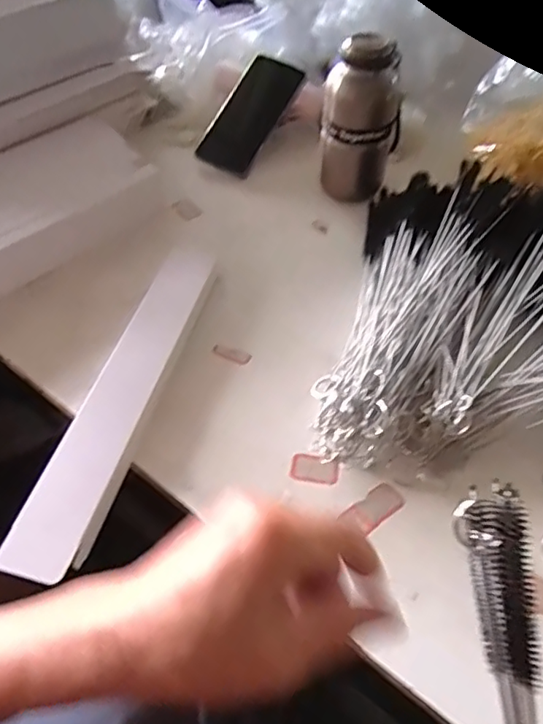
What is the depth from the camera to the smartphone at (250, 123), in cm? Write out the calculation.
Opposite edges: (281, 61), (216, 168)
Physical size across the view: about 15.6 cm
Size in the image = sqrt((281 - 216)^2 + (168 - 61)^2) = 125 px
Focal length: about 570 px
Distance = focal length * physical size / size in the image = 570 * 15.6 / 125 = 71.1 cm
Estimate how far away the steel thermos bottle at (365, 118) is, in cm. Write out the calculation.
Opposite edges: (366, 32), (355, 203)
Physical size across the view: about 18.5 cm
Size in the image = sqrt((366 - 355)^2 + (203 - 32)^2) = 171 px
Distance = focal length * physical size / size in the image = 570 * 18.5 / 171 = 61.7 cm
